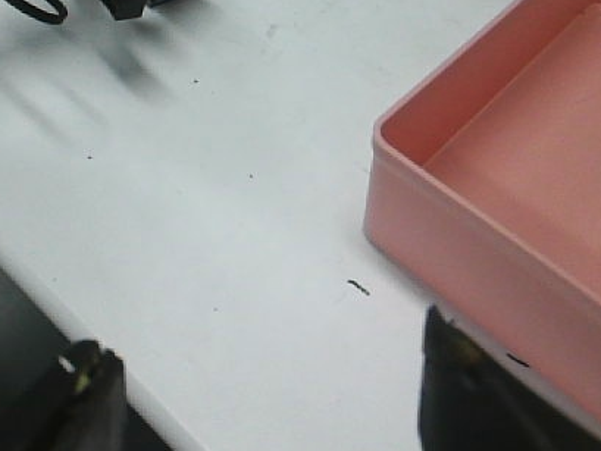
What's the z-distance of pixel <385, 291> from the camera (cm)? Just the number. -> 44.3
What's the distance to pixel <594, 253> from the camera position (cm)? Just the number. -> 46.4
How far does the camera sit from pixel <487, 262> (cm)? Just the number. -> 37.6
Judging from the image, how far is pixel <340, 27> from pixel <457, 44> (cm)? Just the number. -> 8.9
